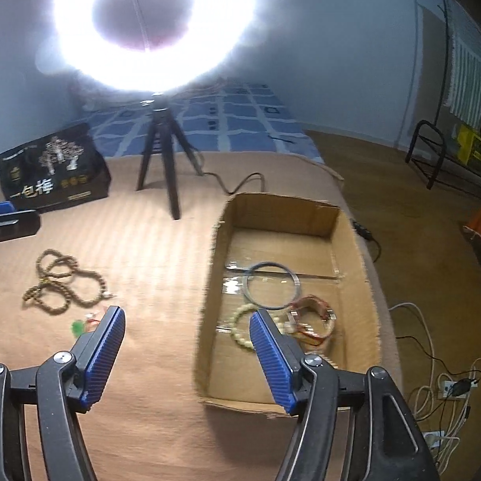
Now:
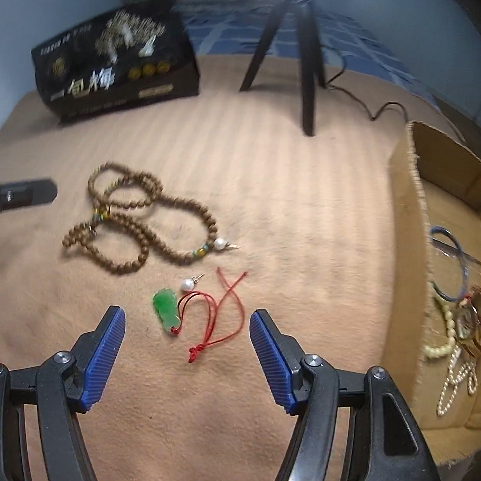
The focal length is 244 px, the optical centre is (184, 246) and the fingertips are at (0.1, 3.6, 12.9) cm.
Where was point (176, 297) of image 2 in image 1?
[83, 324]
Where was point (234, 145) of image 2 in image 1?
[123, 234]
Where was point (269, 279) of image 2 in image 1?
[132, 311]
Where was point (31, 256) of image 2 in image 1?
[2, 307]
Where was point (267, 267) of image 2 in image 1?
[131, 305]
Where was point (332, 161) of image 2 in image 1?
[185, 235]
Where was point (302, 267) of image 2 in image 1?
[151, 303]
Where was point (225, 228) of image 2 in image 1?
[110, 285]
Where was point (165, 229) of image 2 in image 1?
[79, 288]
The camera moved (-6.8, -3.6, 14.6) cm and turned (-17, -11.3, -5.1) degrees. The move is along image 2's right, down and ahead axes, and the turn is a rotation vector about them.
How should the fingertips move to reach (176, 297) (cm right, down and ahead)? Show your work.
In image 1: (83, 324)
Lens distortion: too large to triangulate
Estimated depth ≈ 17.3 cm
Right of the camera = (x − centre x) × depth ÷ focal length = (176 − 184) × 17.3 ÷ 244 = -0.6 cm
Down from the camera = (y − centre y) × depth ÷ focal length = (297 − 246) × 17.3 ÷ 244 = 3.6 cm
From the fingertips = (right, down, depth) − fingertips = (-0.6, 3.6, 17.3) − (0.1, 3.6, 12.9) = (-0.7, 0.0, 4.4) cm
Between the fingers? no
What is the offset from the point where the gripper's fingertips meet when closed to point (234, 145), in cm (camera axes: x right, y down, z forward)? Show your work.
In image 1: (123, 234)
Lens distortion: too large to triangulate
Estimated depth ≈ 23.0 cm
Right of the camera ≈ 5.1 cm
Down from the camera ≈ -10.2 cm
From the fingertips = (right, down, depth) − fingertips = (5.1, -10.2, 23.0) − (0.1, 3.6, 12.9) = (5.0, -13.8, 10.1) cm
Between the fingers? no
